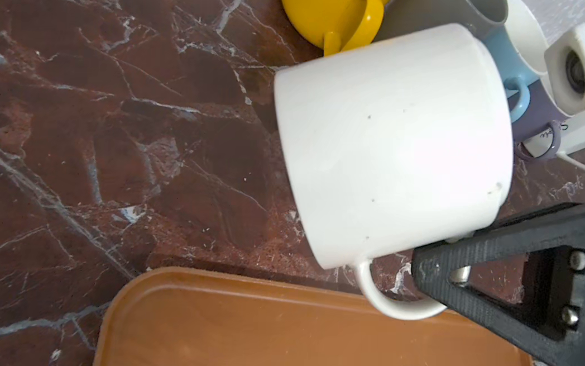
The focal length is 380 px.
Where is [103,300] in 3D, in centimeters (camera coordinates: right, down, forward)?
(-10.2, 6.2, 21.5)

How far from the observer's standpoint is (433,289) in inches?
6.22

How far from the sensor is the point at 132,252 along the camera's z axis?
0.757 feet

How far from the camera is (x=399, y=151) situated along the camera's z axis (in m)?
0.132

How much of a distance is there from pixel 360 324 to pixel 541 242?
0.543 feet

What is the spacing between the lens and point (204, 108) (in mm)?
289

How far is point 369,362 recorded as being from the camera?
0.876 feet

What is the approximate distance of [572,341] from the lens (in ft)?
0.424

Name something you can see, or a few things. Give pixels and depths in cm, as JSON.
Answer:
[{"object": "white mug", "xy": [392, 149], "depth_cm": 13.3}]

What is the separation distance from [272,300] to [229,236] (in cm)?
5.0

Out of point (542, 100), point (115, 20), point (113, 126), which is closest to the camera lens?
point (113, 126)

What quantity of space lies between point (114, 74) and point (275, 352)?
197 mm

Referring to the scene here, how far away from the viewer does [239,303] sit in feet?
0.796

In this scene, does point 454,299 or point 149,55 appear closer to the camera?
point 454,299

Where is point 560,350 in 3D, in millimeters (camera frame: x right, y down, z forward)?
(107, 62, 131)

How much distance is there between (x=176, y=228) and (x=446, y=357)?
243 mm

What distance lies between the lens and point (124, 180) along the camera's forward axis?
0.804ft

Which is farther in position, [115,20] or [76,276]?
[115,20]
